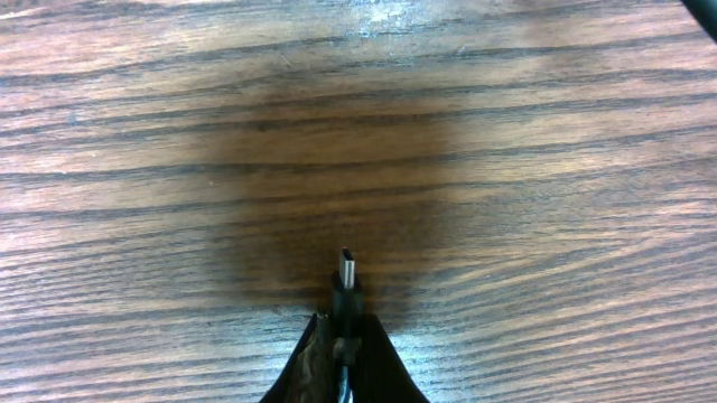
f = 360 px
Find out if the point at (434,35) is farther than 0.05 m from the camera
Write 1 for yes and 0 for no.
1
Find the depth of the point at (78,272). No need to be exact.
Maybe 0.09 m.
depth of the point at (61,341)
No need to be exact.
About 0.10 m from the camera.
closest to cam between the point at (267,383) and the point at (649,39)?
The point at (649,39) is closer to the camera.
